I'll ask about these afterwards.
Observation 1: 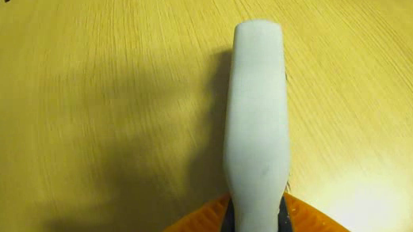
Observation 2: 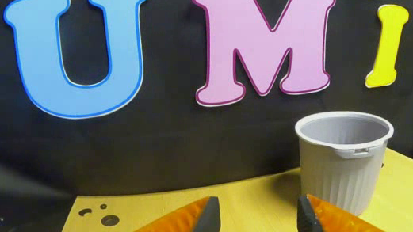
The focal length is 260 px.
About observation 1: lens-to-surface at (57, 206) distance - 174 mm
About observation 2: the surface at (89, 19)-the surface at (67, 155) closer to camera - the surface at (89, 19)
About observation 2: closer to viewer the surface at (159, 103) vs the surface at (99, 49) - the surface at (99, 49)
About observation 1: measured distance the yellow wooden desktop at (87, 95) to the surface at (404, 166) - 267 mm
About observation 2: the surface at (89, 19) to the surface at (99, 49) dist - 62 mm
